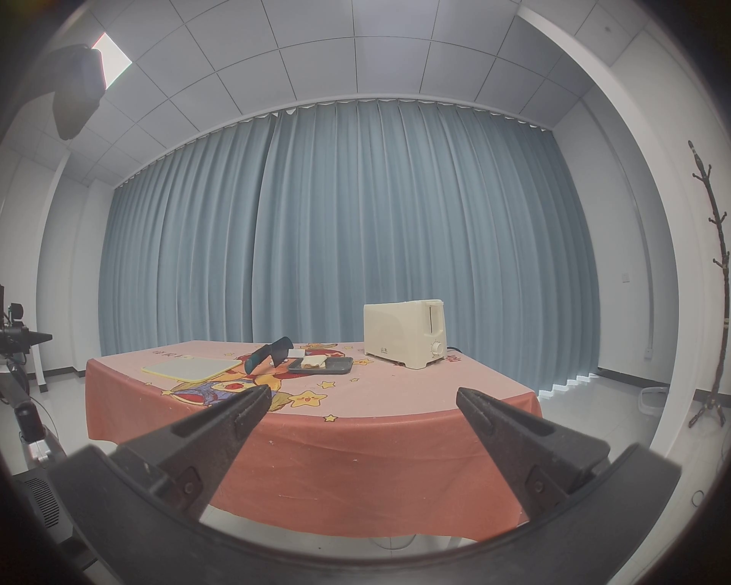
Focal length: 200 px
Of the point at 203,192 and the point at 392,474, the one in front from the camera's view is the point at 392,474.
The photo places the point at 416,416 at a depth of 0.8ft.
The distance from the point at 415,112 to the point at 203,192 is 7.0ft.
